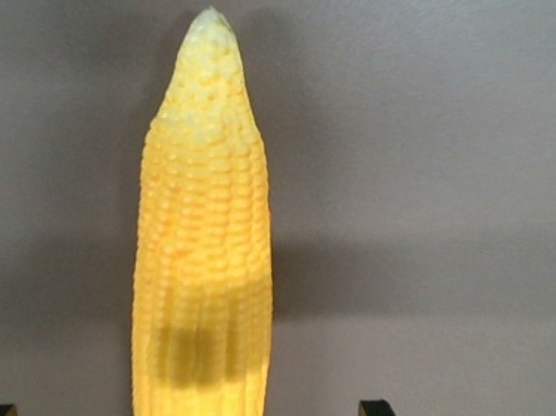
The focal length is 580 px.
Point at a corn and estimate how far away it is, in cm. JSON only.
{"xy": [203, 255], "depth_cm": 17.4}
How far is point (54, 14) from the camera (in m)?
0.184
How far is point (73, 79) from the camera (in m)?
0.192
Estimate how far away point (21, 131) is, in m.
0.200
